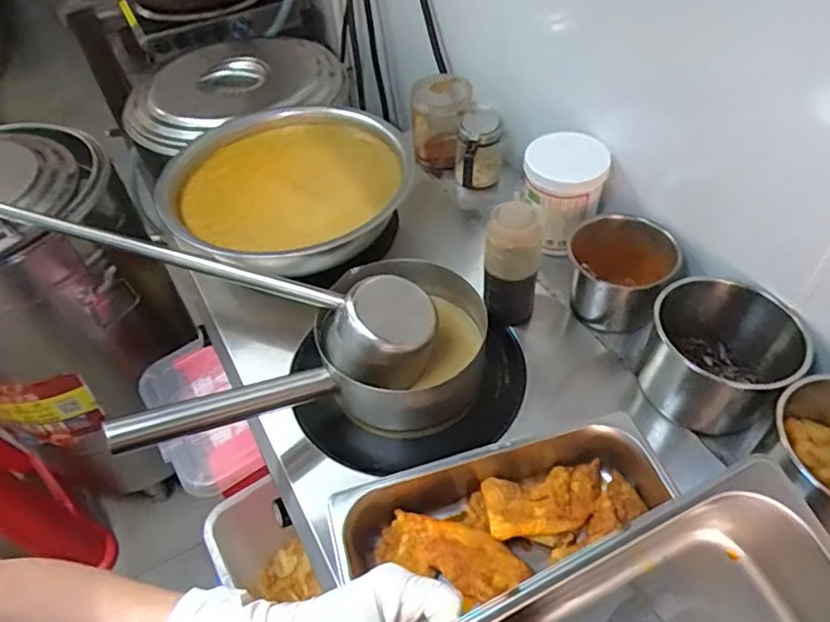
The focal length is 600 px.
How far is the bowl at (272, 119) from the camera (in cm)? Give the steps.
Edges: (154, 199), (412, 183)
Actual span: about 36.9 cm
Span in pixels = sqrt((412 - 154)^2 + (199 - 183)^2) = 258 px
Depth = focal length * actual span / span in pixels = 600 * 36.9 / 258 = 85.8 cm
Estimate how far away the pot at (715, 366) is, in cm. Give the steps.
Edges: (643, 356), (813, 356)
Actual span: about 19.6 cm
Span in pixels = 813 - 643 = 170 px
Depth = focal length * actual span / span in pixels = 600 * 19.6 / 170 = 69.2 cm
